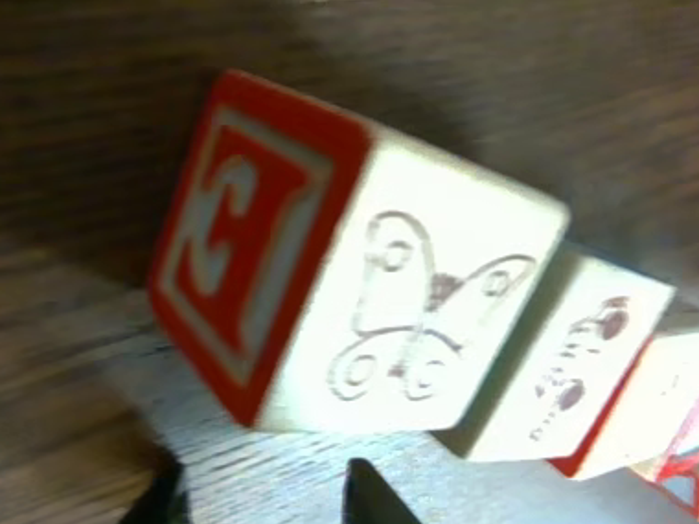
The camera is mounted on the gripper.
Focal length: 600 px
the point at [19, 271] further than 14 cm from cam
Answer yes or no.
no
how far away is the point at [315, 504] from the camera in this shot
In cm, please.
11.8 cm, roughly.
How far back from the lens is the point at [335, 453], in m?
About 0.114 m.
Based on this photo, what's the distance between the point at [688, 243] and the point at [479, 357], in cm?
~11.9 cm
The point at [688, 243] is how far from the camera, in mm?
That's 163 mm.
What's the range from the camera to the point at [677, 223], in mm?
I'd say 155 mm.
